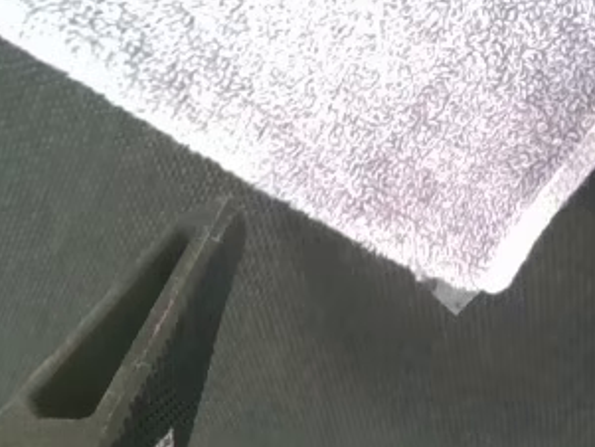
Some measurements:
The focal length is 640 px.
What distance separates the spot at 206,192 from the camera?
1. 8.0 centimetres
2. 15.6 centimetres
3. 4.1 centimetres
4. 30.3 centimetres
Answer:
2. 15.6 centimetres
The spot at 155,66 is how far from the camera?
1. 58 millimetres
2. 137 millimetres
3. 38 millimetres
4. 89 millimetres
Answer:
2. 137 millimetres
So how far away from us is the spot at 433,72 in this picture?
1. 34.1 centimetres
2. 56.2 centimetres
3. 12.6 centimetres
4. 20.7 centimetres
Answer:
3. 12.6 centimetres
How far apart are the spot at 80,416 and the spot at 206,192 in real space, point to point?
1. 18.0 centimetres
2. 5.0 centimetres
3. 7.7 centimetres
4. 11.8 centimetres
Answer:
3. 7.7 centimetres
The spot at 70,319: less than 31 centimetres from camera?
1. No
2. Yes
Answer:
2. Yes
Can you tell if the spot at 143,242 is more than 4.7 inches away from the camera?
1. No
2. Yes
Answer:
2. Yes
